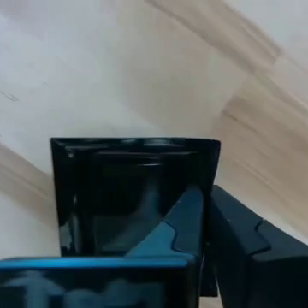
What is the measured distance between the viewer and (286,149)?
0.113m

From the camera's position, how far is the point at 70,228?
123mm

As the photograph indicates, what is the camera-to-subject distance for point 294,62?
106 millimetres

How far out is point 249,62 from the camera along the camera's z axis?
0.109 meters

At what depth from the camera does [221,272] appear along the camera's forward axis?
0.277 ft

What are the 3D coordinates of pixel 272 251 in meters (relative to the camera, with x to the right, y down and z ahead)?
(0.026, 0.021, 0.058)

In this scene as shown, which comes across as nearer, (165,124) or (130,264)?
(130,264)

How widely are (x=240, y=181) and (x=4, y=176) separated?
0.102m

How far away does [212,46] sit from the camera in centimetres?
10.9

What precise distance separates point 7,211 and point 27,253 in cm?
2.1

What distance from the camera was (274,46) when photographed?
106 mm

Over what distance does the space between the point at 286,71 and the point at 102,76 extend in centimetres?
7.5

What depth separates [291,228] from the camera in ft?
0.387

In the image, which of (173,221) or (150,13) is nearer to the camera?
(173,221)

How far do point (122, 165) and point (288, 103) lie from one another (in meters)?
0.073

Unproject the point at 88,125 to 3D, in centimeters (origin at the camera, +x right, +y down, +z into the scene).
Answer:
(-2.7, -1.2, 12.0)

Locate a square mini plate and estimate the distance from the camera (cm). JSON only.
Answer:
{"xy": [135, 192], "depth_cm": 11.7}

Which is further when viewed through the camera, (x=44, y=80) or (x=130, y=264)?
(x=44, y=80)
